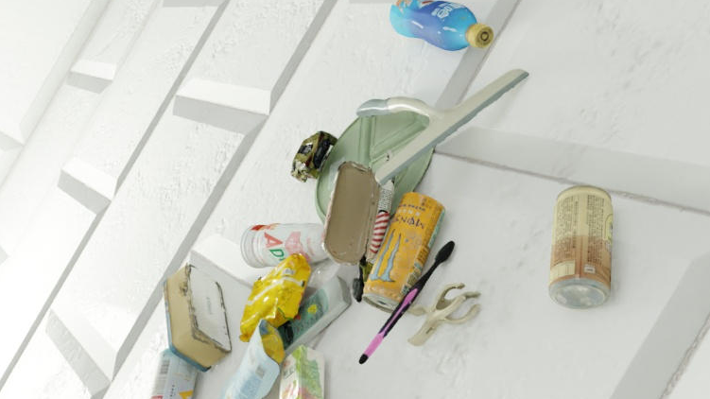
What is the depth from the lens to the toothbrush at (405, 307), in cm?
103.8
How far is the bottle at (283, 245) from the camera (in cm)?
127.3
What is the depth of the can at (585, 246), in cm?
86.8
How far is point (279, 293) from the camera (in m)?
1.22
